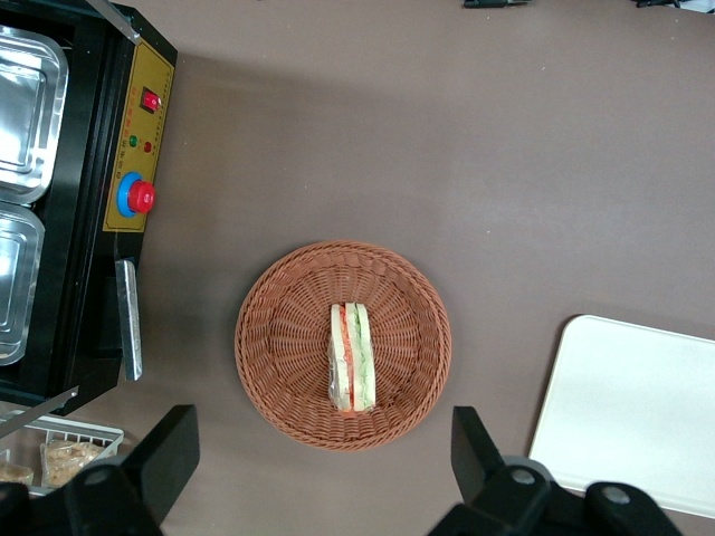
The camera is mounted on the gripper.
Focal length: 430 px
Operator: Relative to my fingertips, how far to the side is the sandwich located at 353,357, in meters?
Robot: right 0.005
